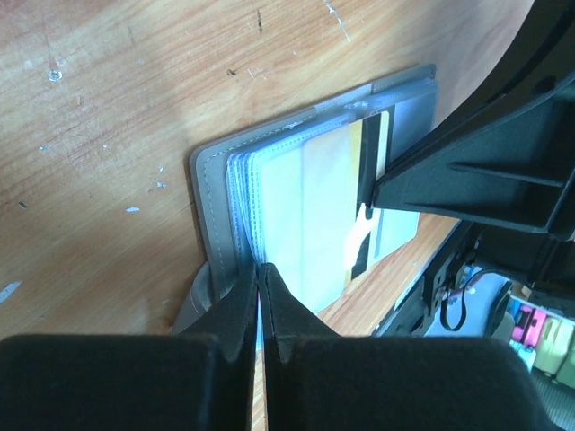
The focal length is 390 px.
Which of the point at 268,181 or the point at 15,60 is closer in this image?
the point at 15,60

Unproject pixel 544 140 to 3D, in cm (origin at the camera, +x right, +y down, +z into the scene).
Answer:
(11.4, -3.3, 17.8)

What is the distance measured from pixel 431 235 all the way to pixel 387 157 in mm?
161

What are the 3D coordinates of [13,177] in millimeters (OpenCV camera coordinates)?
(-62, -9, 83)

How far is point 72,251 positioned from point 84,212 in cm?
1.1

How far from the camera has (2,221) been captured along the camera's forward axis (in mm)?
84

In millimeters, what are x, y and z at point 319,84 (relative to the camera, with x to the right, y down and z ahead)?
(12, -51, 154)

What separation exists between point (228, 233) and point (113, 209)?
4.2 cm

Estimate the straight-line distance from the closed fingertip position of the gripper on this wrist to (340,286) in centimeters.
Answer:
6.5

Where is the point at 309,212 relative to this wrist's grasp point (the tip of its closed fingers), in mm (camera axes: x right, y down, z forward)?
(19, -21, 9)

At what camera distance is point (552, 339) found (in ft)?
13.142

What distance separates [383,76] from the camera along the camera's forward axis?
188mm

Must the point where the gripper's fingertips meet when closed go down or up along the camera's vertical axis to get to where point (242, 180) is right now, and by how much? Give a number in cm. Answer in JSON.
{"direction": "up", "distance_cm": 3.2}

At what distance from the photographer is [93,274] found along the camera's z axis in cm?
10.6

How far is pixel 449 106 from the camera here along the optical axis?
26.3 centimetres

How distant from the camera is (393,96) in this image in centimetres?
18.3

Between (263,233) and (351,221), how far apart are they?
59mm

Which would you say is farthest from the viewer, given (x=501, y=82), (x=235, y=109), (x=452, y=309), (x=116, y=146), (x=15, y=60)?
(x=452, y=309)

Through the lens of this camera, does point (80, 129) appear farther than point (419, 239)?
No

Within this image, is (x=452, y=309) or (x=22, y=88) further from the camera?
(x=452, y=309)

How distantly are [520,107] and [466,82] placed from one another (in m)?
0.120

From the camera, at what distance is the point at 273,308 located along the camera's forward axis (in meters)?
0.096

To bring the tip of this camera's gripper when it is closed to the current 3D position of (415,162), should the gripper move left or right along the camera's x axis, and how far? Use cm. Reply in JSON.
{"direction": "right", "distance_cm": 6.7}

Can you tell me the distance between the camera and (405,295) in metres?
0.340

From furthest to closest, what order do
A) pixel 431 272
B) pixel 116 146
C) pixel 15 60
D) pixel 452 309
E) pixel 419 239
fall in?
pixel 452 309 > pixel 431 272 > pixel 419 239 > pixel 116 146 > pixel 15 60

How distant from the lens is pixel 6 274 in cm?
8.8
